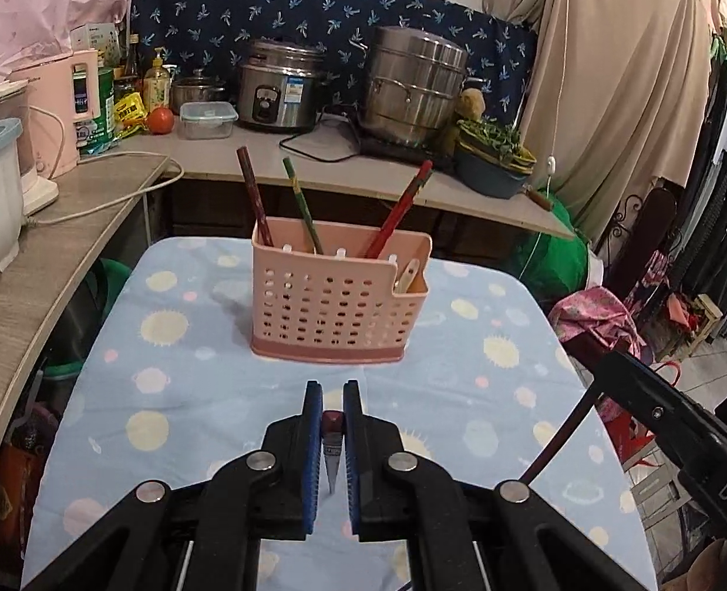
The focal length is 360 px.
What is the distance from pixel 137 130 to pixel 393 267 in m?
0.87

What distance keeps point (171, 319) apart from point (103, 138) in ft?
1.92

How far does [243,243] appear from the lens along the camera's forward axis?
22.03 inches

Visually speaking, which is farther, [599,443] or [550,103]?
[550,103]

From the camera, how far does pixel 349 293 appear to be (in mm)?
355

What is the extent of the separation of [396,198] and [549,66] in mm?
862

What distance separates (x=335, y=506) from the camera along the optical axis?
0.28 metres

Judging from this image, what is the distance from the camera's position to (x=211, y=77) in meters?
0.96

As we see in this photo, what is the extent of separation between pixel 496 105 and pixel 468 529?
4.408 ft

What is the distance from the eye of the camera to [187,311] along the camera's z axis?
420 mm

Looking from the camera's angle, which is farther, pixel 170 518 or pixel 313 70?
pixel 313 70

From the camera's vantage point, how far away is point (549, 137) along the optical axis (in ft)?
3.60

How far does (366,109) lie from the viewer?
899mm

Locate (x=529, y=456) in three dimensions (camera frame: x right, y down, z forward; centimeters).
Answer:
(19.8, 18.6, 36.1)

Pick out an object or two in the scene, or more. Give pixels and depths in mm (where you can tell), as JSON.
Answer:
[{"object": "rice cooker", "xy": [282, 86], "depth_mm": 820}, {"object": "light blue planet-print cloth", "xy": [191, 386], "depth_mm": 342}, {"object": "pink perforated utensil holder", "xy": [337, 301], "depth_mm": 358}, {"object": "wooden counter", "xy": [3, 327]}, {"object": "steel pot", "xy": [417, 86], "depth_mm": 798}, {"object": "dark red chopstick", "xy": [332, 453]}]

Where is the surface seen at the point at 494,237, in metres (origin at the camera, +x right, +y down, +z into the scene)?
(0.391, -0.171, 1.018)

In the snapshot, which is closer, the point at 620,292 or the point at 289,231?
the point at 289,231

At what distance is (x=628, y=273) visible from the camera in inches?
48.24
